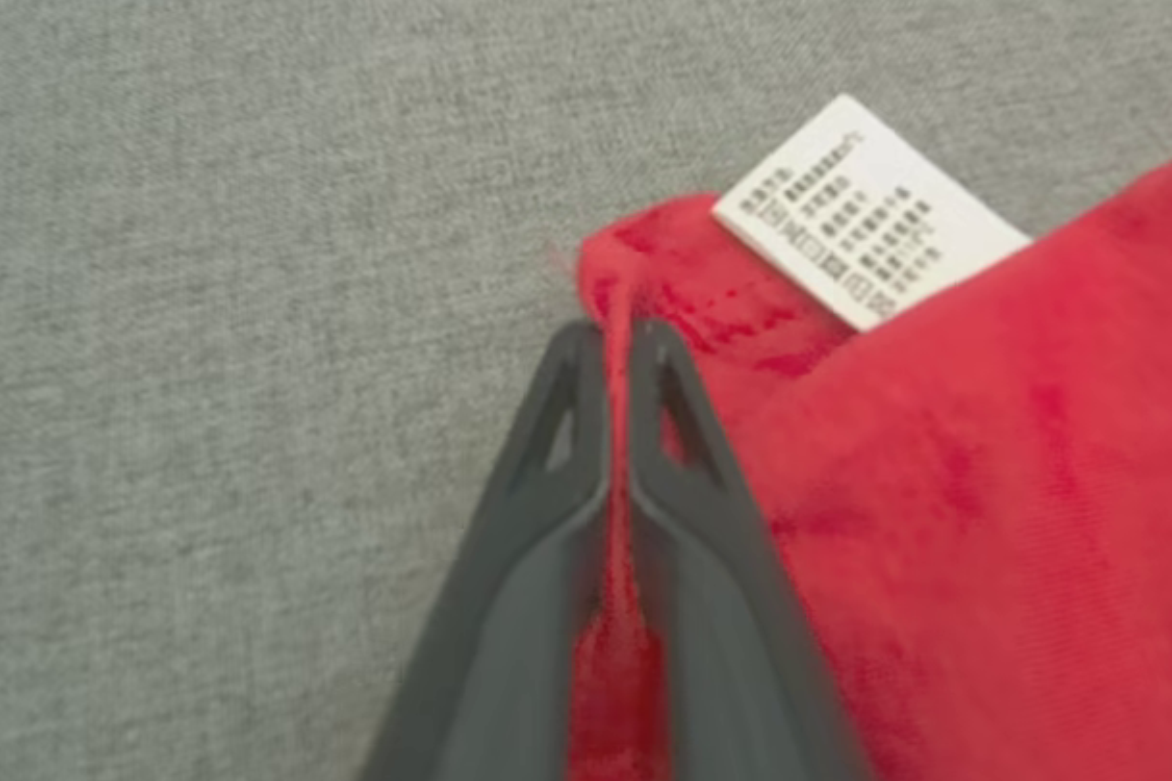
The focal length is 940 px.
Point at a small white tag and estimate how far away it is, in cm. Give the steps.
Position in the image: (847, 210)
Opposite edges: (776, 152), (944, 287)
Span in pixels = √((944 - 776)² + (287 - 152)²) = 216 px
Real span ≈ 2.7 cm
Depth = focal length × real span / span in pixels = 940 × 2.7 / 216 = 11.8 cm
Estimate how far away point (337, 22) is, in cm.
14.2
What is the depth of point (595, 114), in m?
0.130
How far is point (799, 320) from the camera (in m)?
0.114
